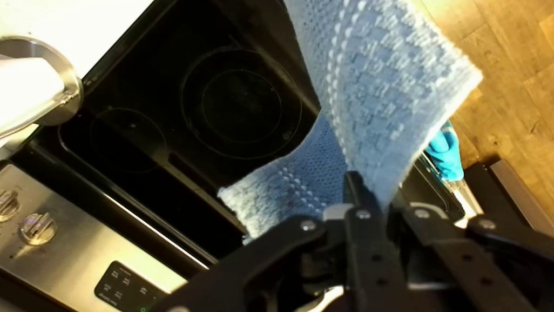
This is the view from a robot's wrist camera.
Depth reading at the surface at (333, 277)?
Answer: Close to 125 mm.
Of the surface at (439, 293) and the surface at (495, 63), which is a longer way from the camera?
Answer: The surface at (495, 63), I'd say.
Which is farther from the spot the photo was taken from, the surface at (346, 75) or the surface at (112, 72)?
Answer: The surface at (112, 72) is farther.
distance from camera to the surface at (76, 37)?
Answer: The camera is 719 mm from the surface at (76, 37).
